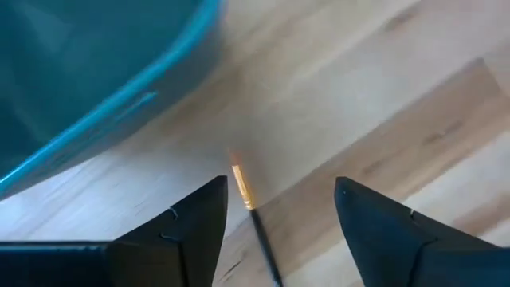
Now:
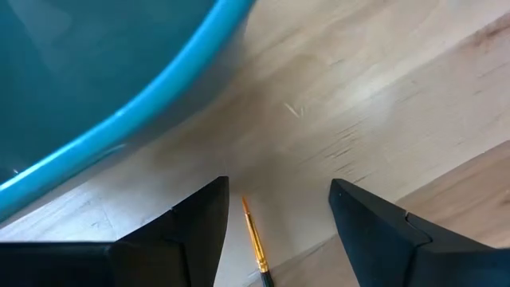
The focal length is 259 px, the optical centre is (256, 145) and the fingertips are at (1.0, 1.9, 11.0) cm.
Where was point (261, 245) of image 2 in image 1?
[247, 188]
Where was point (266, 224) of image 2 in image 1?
[251, 172]
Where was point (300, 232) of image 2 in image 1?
[279, 177]
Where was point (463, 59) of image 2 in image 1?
[379, 40]
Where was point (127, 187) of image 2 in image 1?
[141, 154]
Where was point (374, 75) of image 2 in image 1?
[320, 55]
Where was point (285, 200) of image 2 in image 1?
[264, 153]
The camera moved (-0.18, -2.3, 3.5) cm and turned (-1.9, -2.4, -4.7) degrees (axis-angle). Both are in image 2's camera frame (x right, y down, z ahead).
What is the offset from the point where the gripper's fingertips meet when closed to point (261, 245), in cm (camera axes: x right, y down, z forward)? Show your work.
Match in image 1: (247, 188)
Lens distortion: small
Corrected for the turn = (247, 188) rotated by (1.9, 2.4, 4.7) degrees = (255, 179)
Shift in y = 179 - 245 = -66 px
Pixels from centre = 179 - 145 = 34 px
Depth = (focal length · move down - pixels from centre · move ahead) / shift = (259 · (-2.3) - 34 · 3.5) / (-66) = (-595.7 - 119) / (-66) = -714.7 / (-66) = 10.8 cm
Right of the camera = (x - centre x) · depth / focal length = (261 - 256) · 10.8 / 259 = 0.2 cm
Down from the camera = (y - centre y) · depth / focal length = (245 - 145) · 10.8 / 259 = 4.2 cm
From the fingertips = (right, down, depth) - fingertips = (0.2, 4.2, 10.8) - (1.0, 1.9, 11.0) = (-0.8, 2.3, -0.2) cm
Between the fingers? no
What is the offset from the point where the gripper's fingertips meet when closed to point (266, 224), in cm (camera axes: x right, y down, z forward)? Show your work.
Match in image 1: (251, 172)
Lens distortion: small
Corrected for the turn = (251, 172) rotated by (1.9, 2.4, 4.7) degrees = (260, 163)
Shift in y = 163 - 224 = -61 px
Pixels from centre = 163 - 145 = 18 px
Depth = (focal length · move down - pixels from centre · move ahead) / shift = (259 · (-2.3) - 18 · 3.5) / (-61) = (-595.7 - 63) / (-61) = -658.7 / (-61) = 10.8 cm
Right of the camera = (x - centre x) · depth / focal length = (266 - 256) · 10.8 / 259 = 0.4 cm
Down from the camera = (y - centre y) · depth / focal length = (224 - 145) · 10.8 / 259 = 3.3 cm
From the fingertips = (right, down, depth) - fingertips = (0.4, 3.3, 10.8) - (1.0, 1.9, 11.0) = (-0.6, 1.4, -0.2) cm
Between the fingers? maybe
